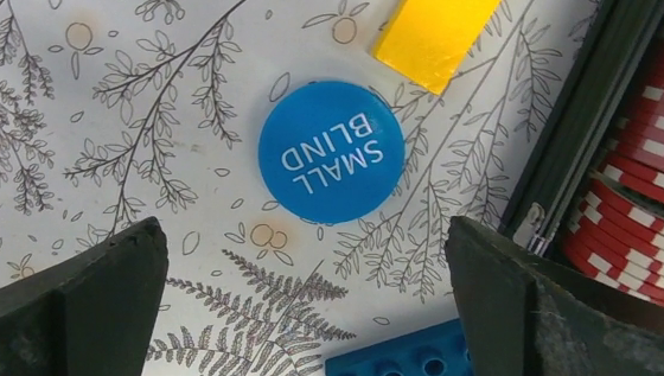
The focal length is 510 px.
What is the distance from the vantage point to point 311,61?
17.2 cm

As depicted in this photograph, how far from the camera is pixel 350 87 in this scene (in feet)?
0.56

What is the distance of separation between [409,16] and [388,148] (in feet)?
0.14

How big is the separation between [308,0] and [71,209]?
4.49 inches

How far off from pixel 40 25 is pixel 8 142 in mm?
44

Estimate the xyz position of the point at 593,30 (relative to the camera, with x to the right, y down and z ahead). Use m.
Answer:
(0.083, -0.050, 0.163)

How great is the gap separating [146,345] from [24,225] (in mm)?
90

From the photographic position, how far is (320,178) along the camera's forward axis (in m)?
0.18

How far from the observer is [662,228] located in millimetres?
143

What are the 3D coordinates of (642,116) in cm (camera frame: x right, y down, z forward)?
(8.6, -2.0, 14.5)

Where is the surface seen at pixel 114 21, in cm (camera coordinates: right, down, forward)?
(-7.3, -5.6, 16.6)

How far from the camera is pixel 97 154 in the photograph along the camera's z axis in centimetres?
17.9

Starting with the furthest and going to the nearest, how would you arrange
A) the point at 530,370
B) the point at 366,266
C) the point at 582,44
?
the point at 366,266 → the point at 582,44 → the point at 530,370

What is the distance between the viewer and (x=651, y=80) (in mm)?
145

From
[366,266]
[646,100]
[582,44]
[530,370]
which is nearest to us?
[530,370]

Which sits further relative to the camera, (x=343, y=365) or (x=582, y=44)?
(x=343, y=365)

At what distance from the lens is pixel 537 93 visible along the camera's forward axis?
0.18m

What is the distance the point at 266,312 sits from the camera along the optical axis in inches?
7.85

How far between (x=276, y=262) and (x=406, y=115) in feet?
0.24

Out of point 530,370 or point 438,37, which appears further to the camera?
point 438,37

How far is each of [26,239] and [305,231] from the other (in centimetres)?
10.5

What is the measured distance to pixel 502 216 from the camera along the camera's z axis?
0.624ft

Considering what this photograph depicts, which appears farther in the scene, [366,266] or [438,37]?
[366,266]
